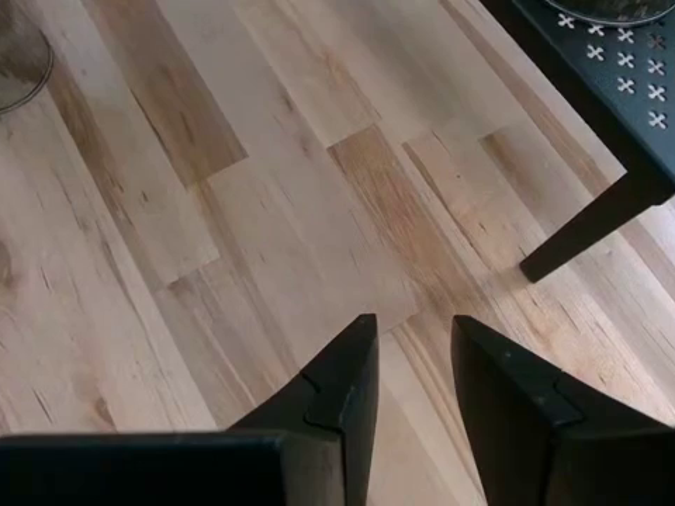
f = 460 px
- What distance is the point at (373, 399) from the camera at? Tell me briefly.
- The distance from the camera to the point at (373, 399) is 88 millimetres.
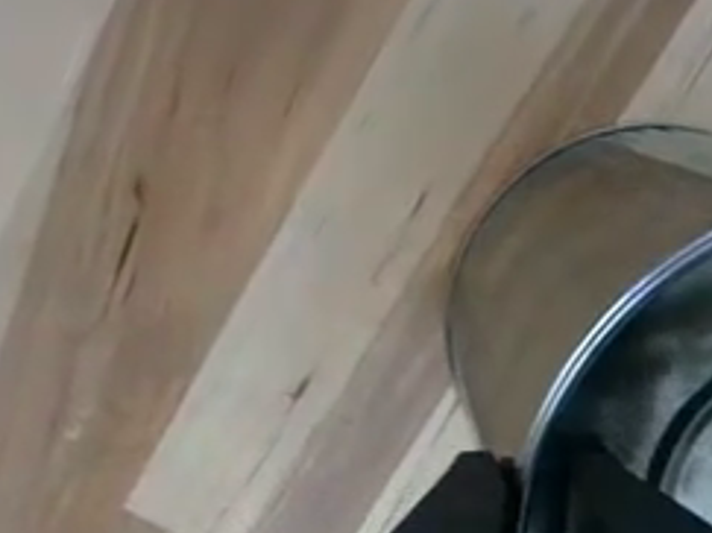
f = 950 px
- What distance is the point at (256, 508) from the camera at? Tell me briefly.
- The distance from the camera to the point at (256, 508) is 178 millimetres.
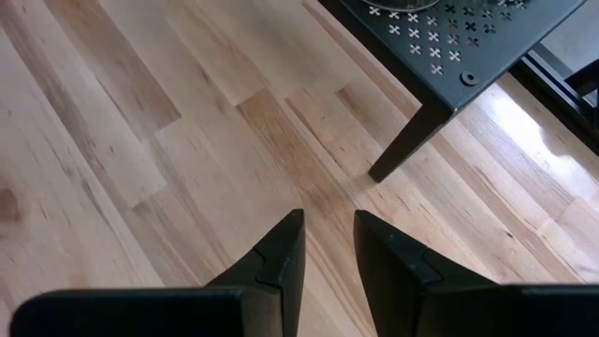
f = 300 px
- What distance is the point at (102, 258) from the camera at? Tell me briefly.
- The distance from the camera to the point at (102, 258) is 239 millimetres.
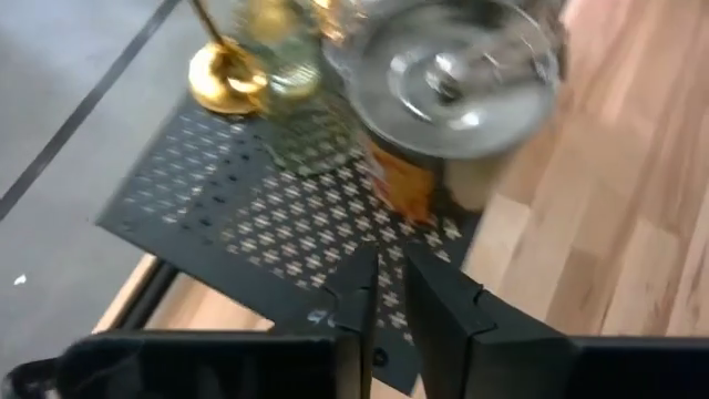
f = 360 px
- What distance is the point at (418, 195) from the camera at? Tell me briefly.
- The distance from the camera to the point at (418, 195) is 165 millimetres.
